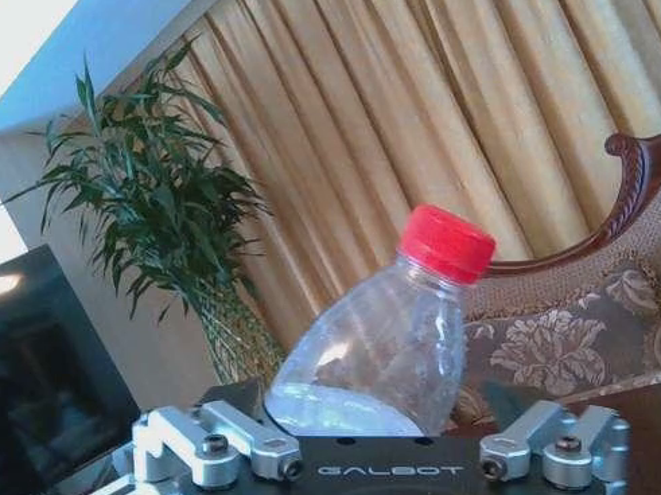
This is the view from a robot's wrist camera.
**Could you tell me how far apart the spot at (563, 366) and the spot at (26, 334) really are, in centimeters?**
221.1

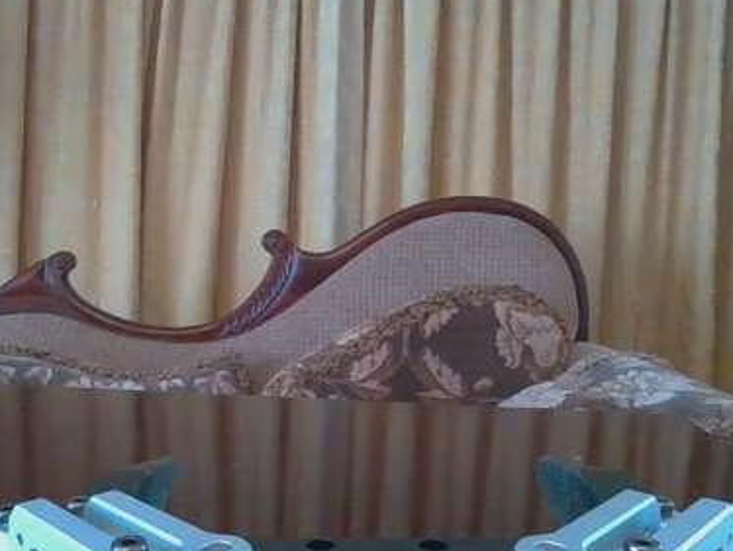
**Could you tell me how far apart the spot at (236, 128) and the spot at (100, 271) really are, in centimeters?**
64.6

